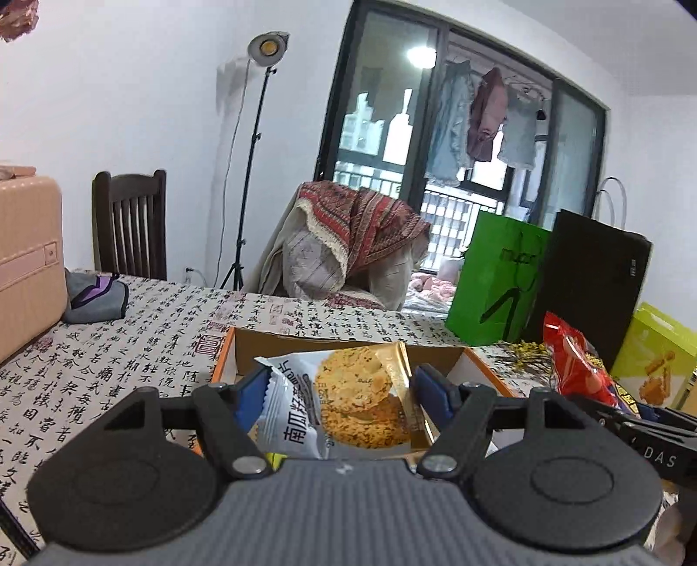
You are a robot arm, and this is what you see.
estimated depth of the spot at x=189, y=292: 61.9 cm
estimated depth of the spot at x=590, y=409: 16.2 cm
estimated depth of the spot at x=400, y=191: 208.1 cm
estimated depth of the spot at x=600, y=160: 201.6 cm
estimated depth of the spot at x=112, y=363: 34.8 cm
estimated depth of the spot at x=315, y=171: 184.2 cm
